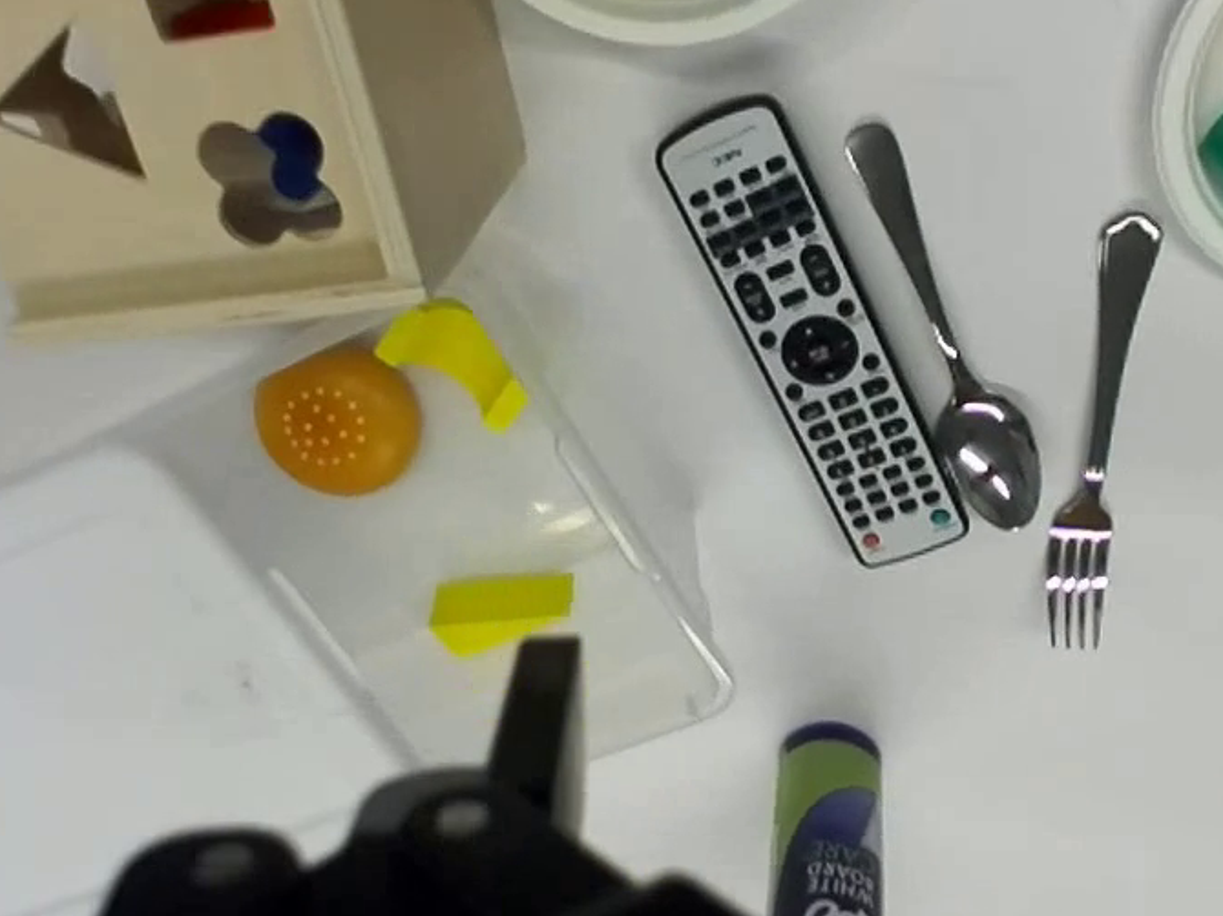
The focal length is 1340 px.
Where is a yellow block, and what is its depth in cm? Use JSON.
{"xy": [495, 608], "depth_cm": 62.4}
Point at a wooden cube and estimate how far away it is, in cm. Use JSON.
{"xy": [161, 24], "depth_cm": 37.2}
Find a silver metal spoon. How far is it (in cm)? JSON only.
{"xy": [981, 435], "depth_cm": 55.3}
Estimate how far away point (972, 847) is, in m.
0.70
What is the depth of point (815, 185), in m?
0.50
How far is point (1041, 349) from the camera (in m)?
0.54
